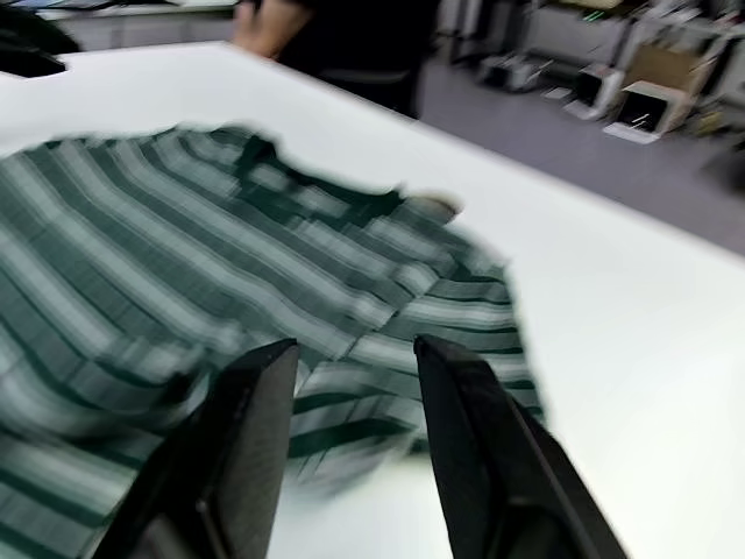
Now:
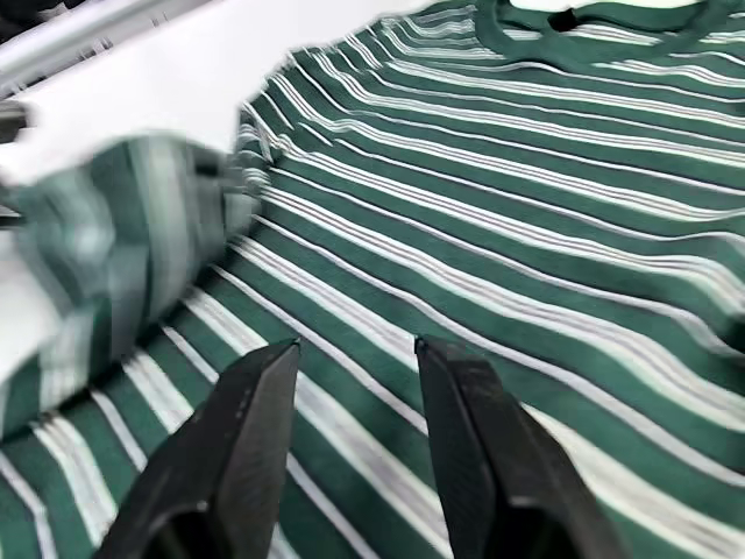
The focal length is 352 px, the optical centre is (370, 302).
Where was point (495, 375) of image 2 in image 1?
on the gripper
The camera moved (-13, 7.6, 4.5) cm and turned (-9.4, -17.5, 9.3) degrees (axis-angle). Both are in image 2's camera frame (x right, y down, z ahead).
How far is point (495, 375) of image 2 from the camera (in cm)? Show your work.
In image 1: it moves with the camera, so can't triangulate
Depth by eye: about 7.2 cm
